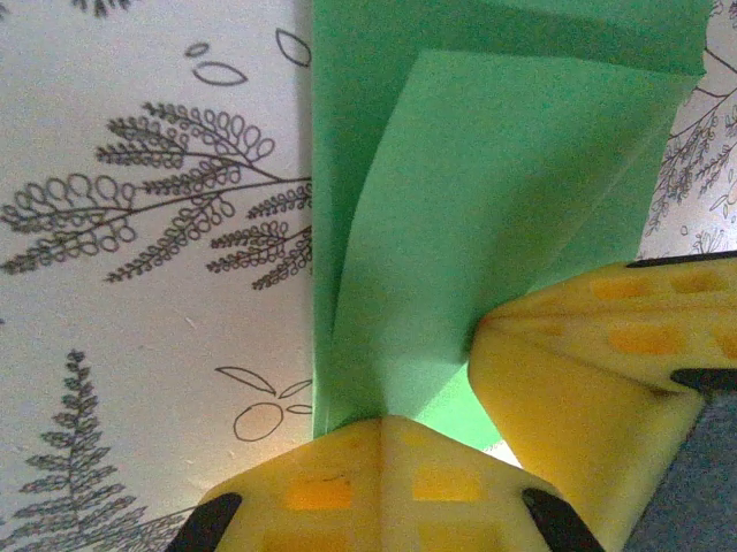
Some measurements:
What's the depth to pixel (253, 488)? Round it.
7cm
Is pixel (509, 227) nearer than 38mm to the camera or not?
no
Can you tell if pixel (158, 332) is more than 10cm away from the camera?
no
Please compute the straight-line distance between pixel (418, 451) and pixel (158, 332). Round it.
5cm
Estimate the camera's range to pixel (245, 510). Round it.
6cm
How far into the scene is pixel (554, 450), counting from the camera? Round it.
7cm
